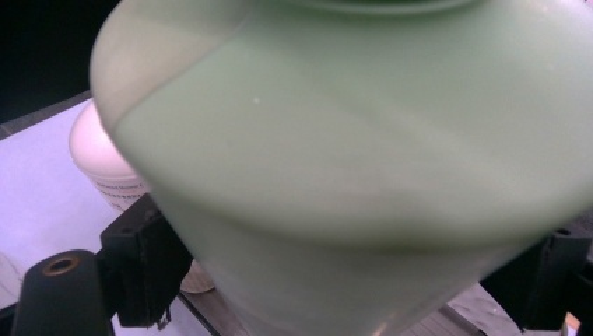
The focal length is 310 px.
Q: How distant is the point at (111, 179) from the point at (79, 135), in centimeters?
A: The 3D distance between the point at (79, 135) and the point at (111, 179) comes to 2.5 cm.
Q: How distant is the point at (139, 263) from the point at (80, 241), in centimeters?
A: The 3D distance between the point at (80, 241) and the point at (139, 263) comes to 27.9 cm.
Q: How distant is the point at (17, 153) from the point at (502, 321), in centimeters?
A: The 3D distance between the point at (502, 321) and the point at (17, 153) comes to 50.5 cm.
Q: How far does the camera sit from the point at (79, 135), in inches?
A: Looking through the camera, the point at (79, 135) is about 5.1 in away.
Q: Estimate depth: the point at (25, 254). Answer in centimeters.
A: The camera sees the point at (25, 254) at a depth of 27.4 cm.
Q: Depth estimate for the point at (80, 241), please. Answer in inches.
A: The camera sees the point at (80, 241) at a depth of 11.2 in.
